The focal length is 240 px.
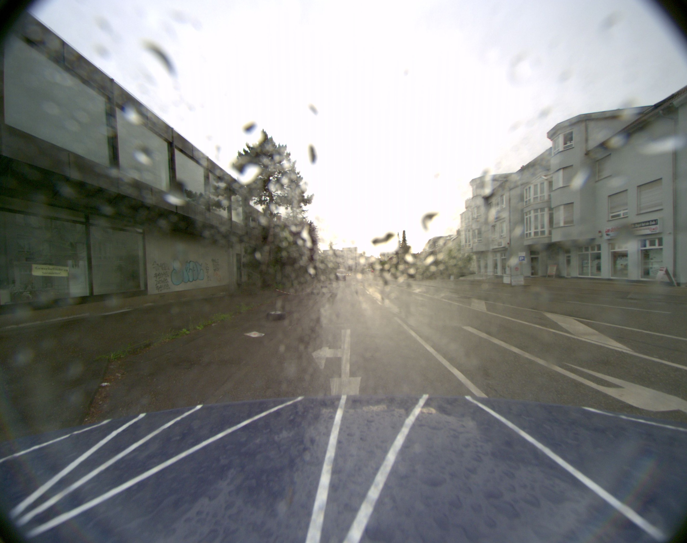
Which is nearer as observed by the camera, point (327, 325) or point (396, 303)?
point (327, 325)

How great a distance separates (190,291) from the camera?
12.8 metres

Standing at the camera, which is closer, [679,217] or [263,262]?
[679,217]

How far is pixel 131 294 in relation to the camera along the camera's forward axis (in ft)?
32.5

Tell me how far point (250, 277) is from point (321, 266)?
94.6 feet

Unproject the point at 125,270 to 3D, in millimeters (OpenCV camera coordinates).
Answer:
(-9951, -147, 10955)

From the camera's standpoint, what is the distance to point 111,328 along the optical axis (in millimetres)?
6684

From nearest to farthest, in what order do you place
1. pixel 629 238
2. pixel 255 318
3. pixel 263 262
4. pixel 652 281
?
pixel 255 318
pixel 652 281
pixel 629 238
pixel 263 262

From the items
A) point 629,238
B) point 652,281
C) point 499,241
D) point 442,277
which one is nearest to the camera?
point 652,281

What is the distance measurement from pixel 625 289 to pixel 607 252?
186 inches

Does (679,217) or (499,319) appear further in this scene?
(679,217)

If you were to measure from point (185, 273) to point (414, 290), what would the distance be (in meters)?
15.5

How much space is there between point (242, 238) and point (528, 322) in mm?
16135

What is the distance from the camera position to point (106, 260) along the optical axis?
10077 mm

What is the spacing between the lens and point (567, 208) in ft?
60.3

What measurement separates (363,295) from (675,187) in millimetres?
17361

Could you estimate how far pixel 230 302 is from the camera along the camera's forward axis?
12.7 m

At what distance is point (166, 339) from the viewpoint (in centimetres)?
558

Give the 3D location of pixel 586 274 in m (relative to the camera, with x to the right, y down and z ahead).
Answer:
(19.25, 0.01, 19.18)

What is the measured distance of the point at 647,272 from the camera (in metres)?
14.9

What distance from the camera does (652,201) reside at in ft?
45.2

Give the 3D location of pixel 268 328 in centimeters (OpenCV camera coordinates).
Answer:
(-227, 162, 719)

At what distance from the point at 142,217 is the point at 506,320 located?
41.9 ft
